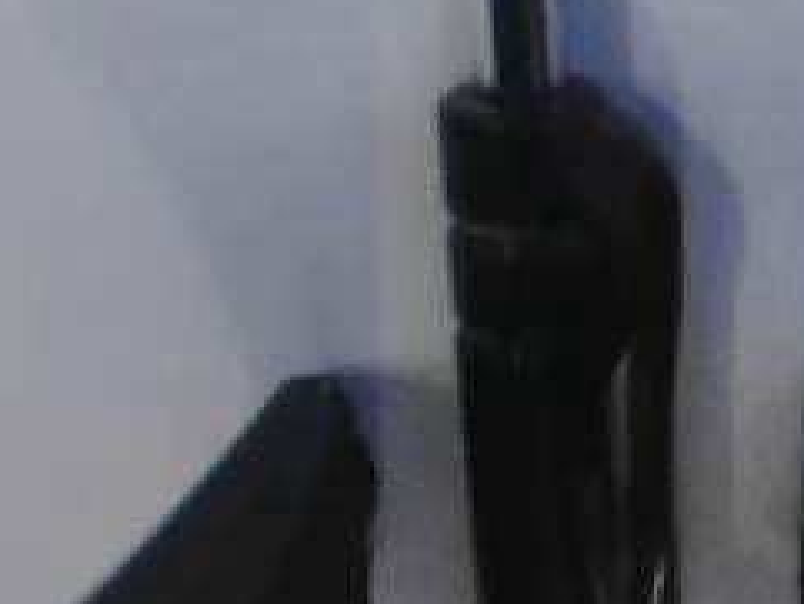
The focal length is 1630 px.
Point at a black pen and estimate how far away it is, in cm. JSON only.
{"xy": [565, 205], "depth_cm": 10.8}
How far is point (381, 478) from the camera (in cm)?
12.3
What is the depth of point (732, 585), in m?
0.124
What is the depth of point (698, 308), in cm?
11.8
